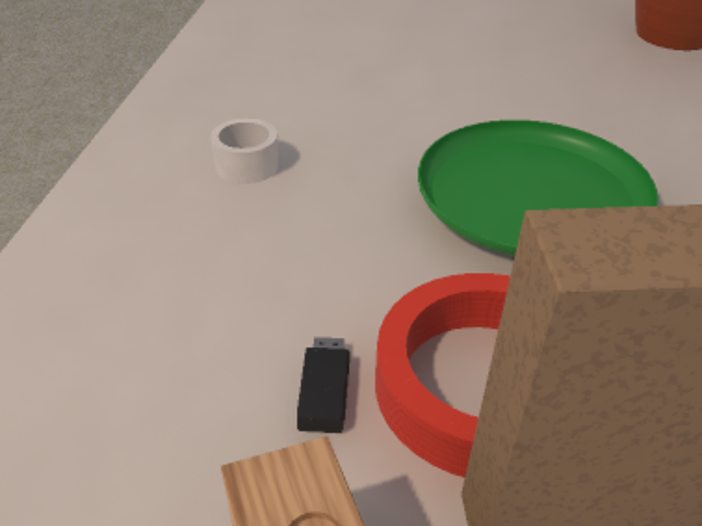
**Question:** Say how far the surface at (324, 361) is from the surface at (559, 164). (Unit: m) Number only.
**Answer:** 0.22

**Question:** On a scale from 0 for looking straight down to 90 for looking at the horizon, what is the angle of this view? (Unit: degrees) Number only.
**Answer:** 50

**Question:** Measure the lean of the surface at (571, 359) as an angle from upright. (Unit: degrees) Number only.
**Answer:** 0

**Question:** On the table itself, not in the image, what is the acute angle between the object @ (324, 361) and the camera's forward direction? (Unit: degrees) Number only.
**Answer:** 3

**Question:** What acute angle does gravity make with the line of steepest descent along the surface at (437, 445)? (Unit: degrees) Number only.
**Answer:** 0

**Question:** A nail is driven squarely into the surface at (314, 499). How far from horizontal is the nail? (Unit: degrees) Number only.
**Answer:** 90

